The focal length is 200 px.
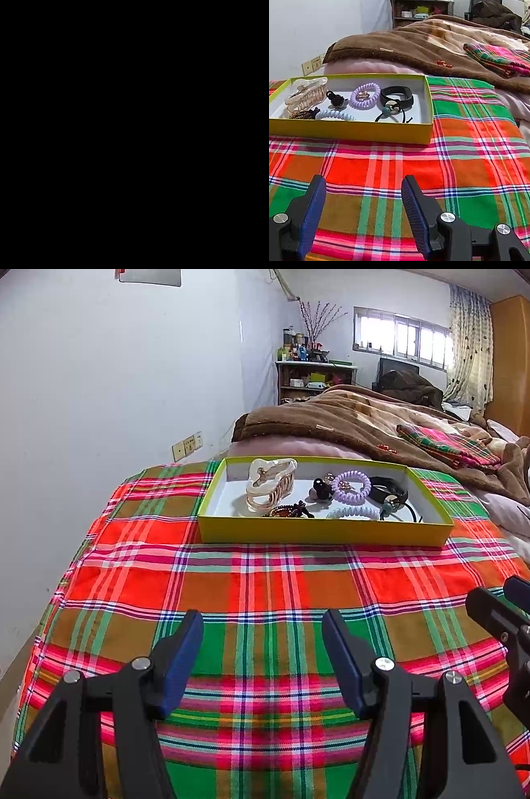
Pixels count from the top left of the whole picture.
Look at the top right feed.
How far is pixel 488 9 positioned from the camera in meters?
1.760

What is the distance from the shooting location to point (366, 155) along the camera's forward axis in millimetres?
236

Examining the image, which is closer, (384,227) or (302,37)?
(384,227)

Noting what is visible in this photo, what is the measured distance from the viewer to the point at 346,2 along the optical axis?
1.342 meters

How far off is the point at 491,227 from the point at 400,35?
0.694 m

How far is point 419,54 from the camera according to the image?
0.594 meters

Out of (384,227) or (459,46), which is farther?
(459,46)

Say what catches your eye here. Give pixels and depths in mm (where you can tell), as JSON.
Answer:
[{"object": "pale blue coil tie", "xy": [335, 115]}, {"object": "yellow tray", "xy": [341, 131], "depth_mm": 247}, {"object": "black band", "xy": [397, 95]}, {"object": "purple coil hair tie", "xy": [364, 96]}]

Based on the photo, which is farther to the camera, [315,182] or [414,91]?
[414,91]

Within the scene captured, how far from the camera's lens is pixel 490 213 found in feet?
0.573

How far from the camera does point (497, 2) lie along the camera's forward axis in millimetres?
1850

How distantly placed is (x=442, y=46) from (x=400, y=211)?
0.708m

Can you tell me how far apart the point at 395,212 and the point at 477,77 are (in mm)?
453

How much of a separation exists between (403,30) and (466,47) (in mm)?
279

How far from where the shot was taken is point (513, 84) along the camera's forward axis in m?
0.493

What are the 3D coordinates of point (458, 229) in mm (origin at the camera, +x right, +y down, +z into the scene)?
(27, 41, 73)

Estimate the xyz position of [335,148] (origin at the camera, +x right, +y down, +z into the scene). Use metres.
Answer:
(-0.082, 0.023, 0.244)

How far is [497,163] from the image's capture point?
22.7 centimetres
